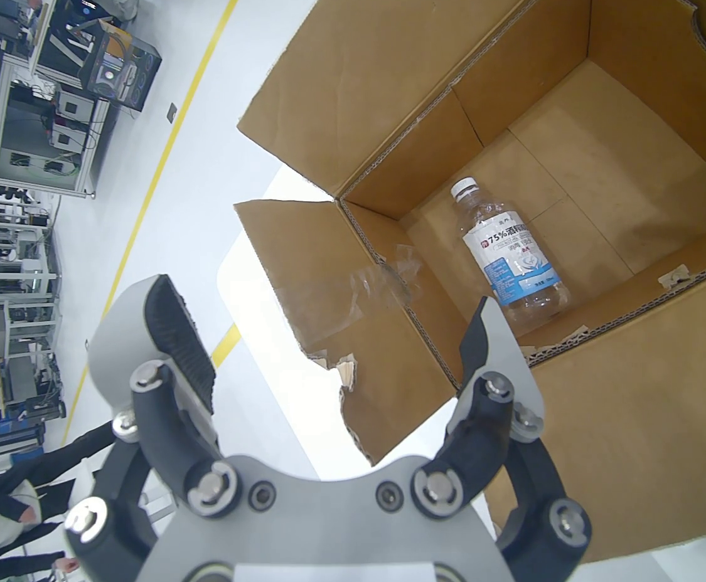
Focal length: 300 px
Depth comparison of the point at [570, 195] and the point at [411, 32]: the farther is the point at [570, 195].
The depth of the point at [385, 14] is 21 cm.
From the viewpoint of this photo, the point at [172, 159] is 192 cm away.
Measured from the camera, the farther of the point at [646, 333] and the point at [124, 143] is the point at [124, 143].
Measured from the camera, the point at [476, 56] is 26 cm away.
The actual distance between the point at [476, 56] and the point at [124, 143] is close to 312 cm.
